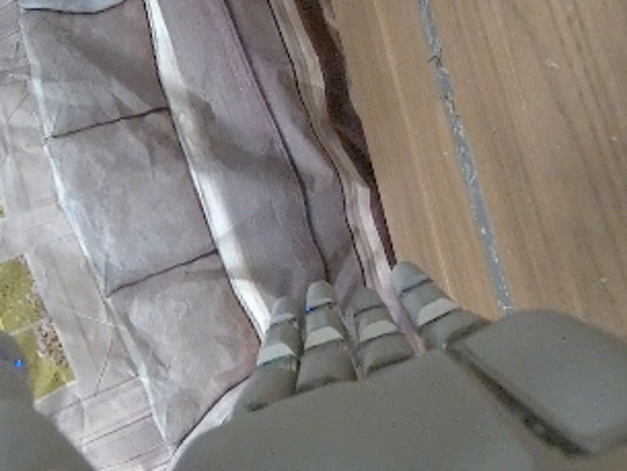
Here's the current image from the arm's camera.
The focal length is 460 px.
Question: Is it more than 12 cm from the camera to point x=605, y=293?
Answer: Yes.

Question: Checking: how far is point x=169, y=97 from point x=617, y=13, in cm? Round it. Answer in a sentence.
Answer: The straight-line distance between point x=169, y=97 and point x=617, y=13 is 50 cm.

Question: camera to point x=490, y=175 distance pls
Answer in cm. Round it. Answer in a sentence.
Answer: Along the camera's viewing axis, point x=490, y=175 is 27 cm out.

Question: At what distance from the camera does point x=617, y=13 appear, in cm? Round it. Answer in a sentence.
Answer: The estimated depth of point x=617, y=13 from the camera is 16 cm.

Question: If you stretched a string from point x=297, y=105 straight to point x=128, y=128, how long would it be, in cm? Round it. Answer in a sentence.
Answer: Point x=297, y=105 and point x=128, y=128 are 20 cm apart.

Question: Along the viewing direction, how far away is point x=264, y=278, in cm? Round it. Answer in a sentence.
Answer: Point x=264, y=278 is at a depth of 55 cm.

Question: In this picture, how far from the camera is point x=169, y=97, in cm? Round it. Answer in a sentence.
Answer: Along the camera's viewing axis, point x=169, y=97 is 57 cm out.

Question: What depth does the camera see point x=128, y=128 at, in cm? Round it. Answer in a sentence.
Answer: Looking through the camera, point x=128, y=128 is about 54 cm away.

